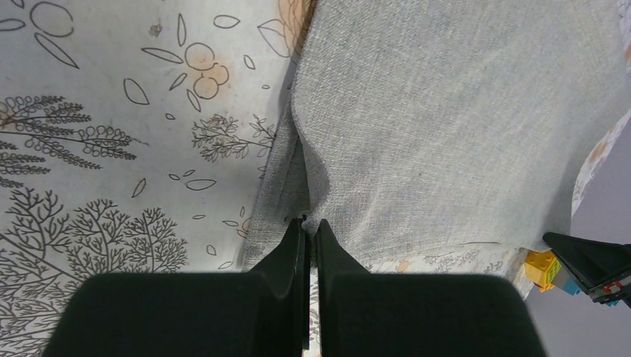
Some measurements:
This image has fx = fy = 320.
Check whether the distance from the camera to point (517, 254) exceeds 10 in. (Y/N)
=> Y
Point (11, 168): less than 7.7 in from camera? (Y/N)
=> Y
What is the depth value of point (363, 79)? I need it in inches.
=> 5.8 in
